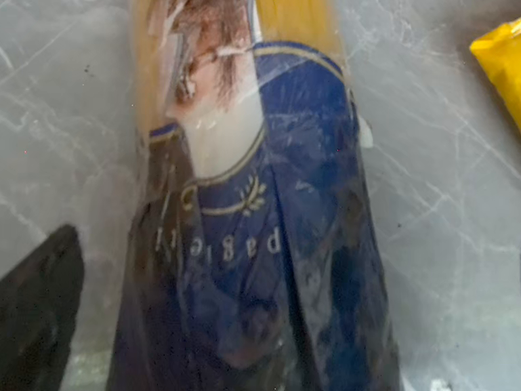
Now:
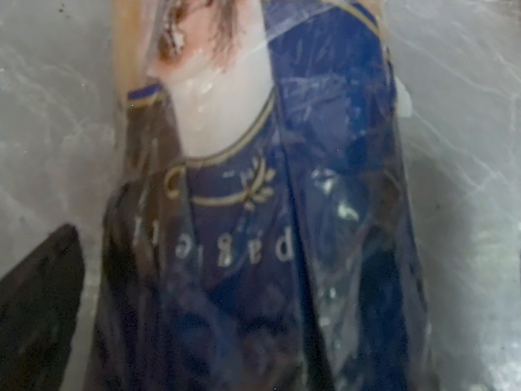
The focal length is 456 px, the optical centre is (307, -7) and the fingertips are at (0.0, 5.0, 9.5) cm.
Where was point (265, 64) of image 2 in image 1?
[257, 104]
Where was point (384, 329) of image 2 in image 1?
[350, 305]
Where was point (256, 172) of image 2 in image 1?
[251, 187]
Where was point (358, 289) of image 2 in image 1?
[330, 275]
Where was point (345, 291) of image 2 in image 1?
[320, 276]
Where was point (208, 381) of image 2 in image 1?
[216, 347]
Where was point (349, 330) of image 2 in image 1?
[324, 305]
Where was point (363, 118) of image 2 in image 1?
[332, 144]
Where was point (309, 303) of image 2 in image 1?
[293, 284]
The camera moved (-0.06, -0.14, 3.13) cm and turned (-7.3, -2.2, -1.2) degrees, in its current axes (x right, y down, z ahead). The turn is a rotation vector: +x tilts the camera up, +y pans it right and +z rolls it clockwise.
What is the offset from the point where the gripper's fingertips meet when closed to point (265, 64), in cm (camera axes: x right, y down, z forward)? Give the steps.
Match in image 1: (257, 104)
Lens distortion: small, but non-square pixels can throw off triangulation
Depth by eye ≈ 8.8 cm
Right of the camera = (x − centre x) × depth ÷ focal length = (265 − 307) × 8.8 ÷ 456 = -0.8 cm
Down from the camera = (y − centre y) × depth ÷ focal length = (64 − (-7)) × 8.8 ÷ 456 = 1.4 cm
Offset = (right, down, depth) − fingertips = (-0.8, 1.4, 8.8) − (0.0, 5.0, 9.5) = (-0.8, -3.6, -0.7) cm
Is that point where the fingertips would close? no
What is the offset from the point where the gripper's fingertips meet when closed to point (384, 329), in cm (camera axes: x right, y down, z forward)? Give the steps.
Match in image 1: (350, 305)
Lens distortion: small
Corrected for the turn = (350, 305) rotated by (7.3, 2.2, 1.2) degrees = (358, 228)
Disparity in y = 228 − 329 = -101 px
Pixels from centre = 228 − (-7) = 235 px
Depth = (focal length × move down − pixels from centre × move ahead) ÷ disparity = (456 × (-0.14) − 235 × 3.13) ÷ (-101) = (-63.84 − 735.55) ÷ (-101) = -799.39 ÷ (-101) = 7.9 cm
Right of the camera ≈ 1.3 cm
Down from the camera ≈ 5.5 cm
Offset = (right, down, depth) − fingertips = (1.3, 5.5, 7.9) − (0.0, 5.0, 9.5) = (1.3, 0.5, -1.6) cm
Is that point where the fingertips would close? yes
